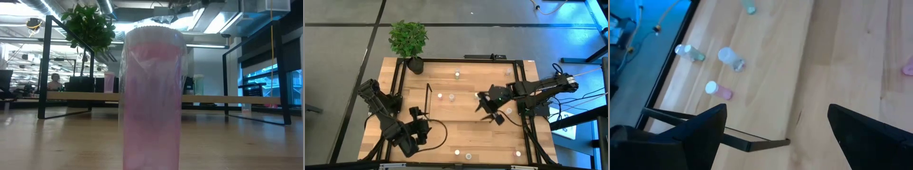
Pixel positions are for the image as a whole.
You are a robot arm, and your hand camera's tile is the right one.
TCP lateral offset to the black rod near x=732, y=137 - left: 4.3 cm
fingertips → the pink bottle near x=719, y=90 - 22.3 cm
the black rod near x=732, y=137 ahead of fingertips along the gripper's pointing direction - 4.2 cm
